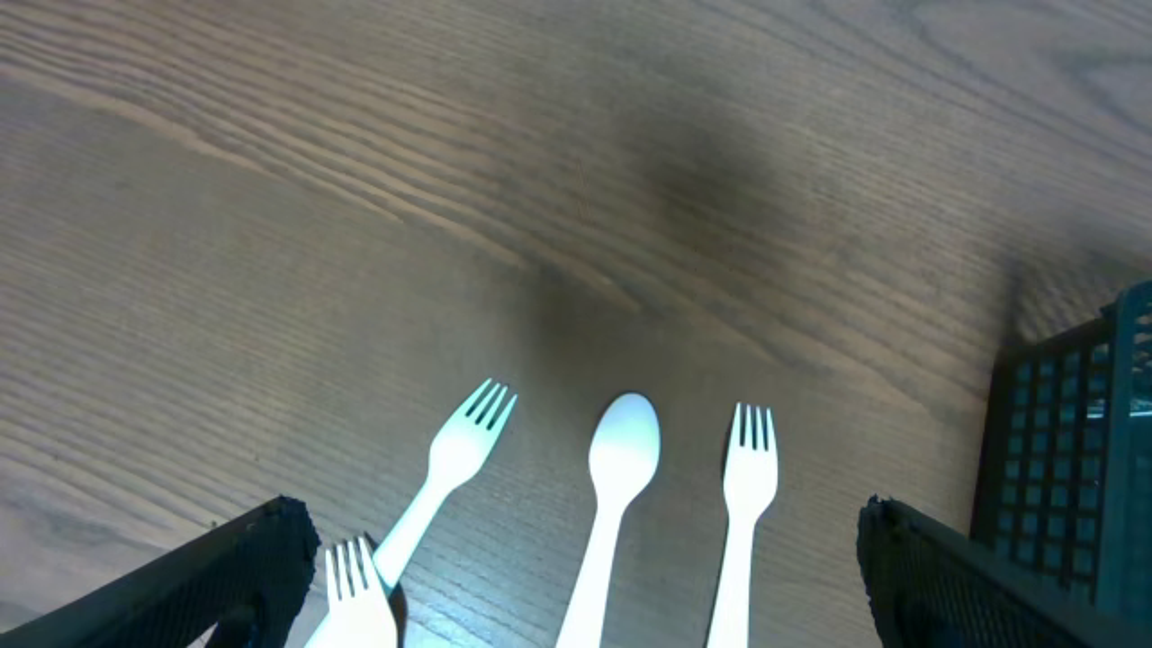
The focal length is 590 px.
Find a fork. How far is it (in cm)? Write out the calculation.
Position in the image: (357, 609)
Opposite edges: (330, 603), (382, 590)
Span in the image = √((382 - 330)² + (603 - 590)²) = 54 px
Physical span ≈ 2.5 cm
Depth = focal length × physical span / span in the image = 590 × 2.5 / 54 = 27.3 cm
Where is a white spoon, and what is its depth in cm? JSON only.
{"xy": [625, 440], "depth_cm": 28.5}
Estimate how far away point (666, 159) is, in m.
0.334
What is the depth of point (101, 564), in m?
0.268
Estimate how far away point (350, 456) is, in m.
0.285
